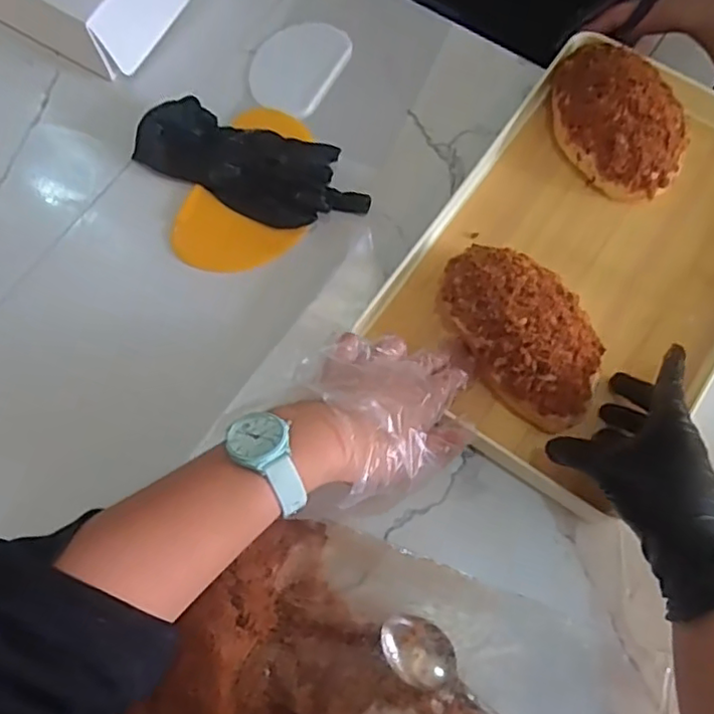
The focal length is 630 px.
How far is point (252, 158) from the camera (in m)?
0.49
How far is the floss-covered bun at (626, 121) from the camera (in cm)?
48.2
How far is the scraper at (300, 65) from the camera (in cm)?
54.1
